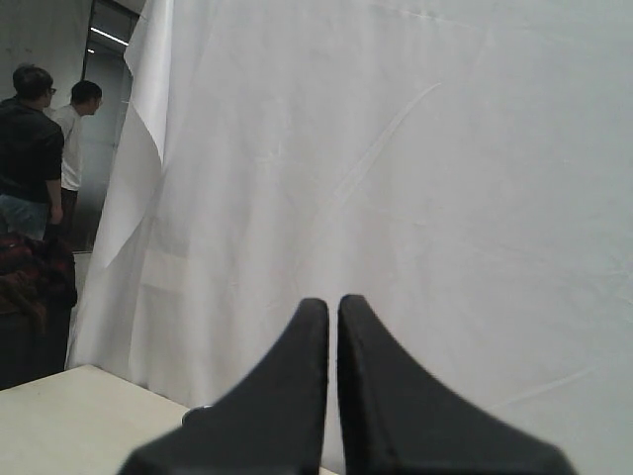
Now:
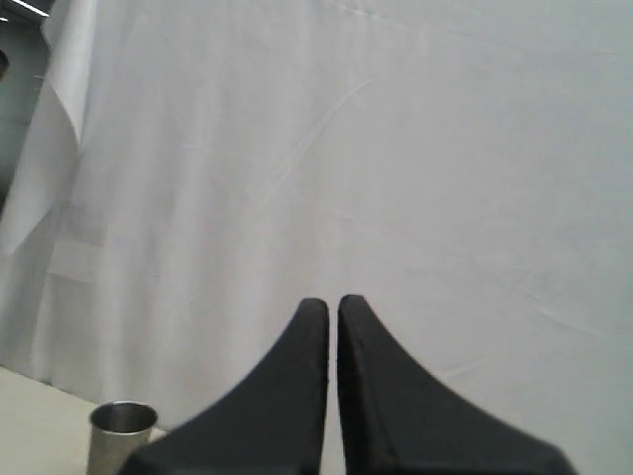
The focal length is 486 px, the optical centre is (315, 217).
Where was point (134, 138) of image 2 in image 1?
[211, 154]
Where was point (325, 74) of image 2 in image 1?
[393, 78]
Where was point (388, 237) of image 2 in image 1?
[465, 241]
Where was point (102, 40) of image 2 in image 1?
[179, 63]
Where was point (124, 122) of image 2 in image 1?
[201, 139]
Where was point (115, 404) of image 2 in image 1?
[204, 408]
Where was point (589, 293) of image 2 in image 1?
out of view
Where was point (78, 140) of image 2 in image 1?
[162, 159]
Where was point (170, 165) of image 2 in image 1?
[245, 178]
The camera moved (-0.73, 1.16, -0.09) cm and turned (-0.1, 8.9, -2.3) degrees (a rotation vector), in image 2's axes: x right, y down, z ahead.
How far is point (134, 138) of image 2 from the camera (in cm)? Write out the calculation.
Match in image 1: (211, 154)
Lens distortion: small
With the camera's turn undone = (211, 154) rotated by (0.1, -8.9, 2.3) degrees = (131, 144)
Parallax in y = 144 − 138 = 6 px, too small to triangulate
Depth ≈ 91.3 cm
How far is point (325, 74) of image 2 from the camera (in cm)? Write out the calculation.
Match in image 1: (393, 78)
Lens distortion: small
With the camera's turn undone = (393, 78) rotated by (0.1, -8.9, 2.3) degrees = (322, 81)
Parallax in y = 81 − 74 = 7 px, too small to triangulate
Depth ≈ 84.0 cm
